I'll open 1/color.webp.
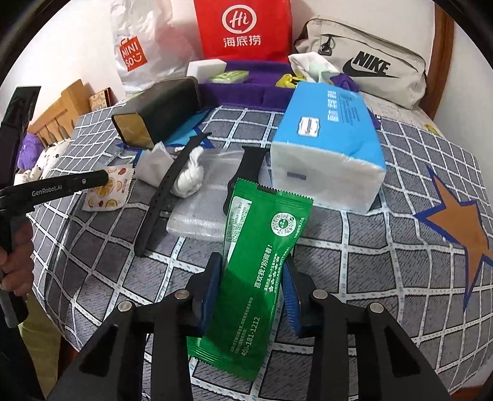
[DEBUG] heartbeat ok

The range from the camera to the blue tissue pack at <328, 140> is twelve centimetres.
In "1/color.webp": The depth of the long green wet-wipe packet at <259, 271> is eleven centimetres.
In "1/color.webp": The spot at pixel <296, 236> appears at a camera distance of eleven centimetres.
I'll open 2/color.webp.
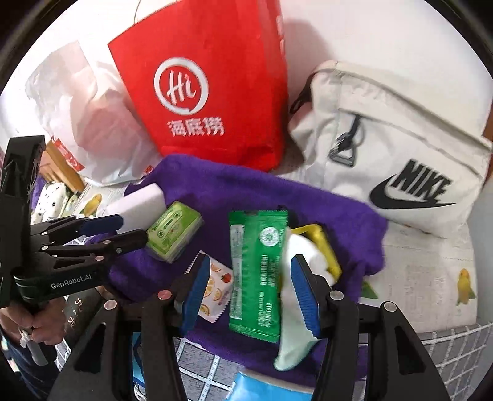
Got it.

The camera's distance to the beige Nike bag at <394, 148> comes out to sixteen centimetres.
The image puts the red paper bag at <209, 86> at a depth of nineteen centimetres.
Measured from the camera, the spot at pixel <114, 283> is seventeen centimetres away.
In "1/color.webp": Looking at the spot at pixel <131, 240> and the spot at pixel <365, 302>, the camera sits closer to the spot at pixel <365, 302>.
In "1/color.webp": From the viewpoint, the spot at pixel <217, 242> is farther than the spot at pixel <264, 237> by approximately three centimetres.
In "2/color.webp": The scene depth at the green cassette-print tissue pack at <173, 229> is twenty-two centimetres.
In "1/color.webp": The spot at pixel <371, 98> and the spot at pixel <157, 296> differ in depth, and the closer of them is the spot at pixel <157, 296>.
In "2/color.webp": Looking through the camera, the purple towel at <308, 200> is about twenty-three centimetres away.
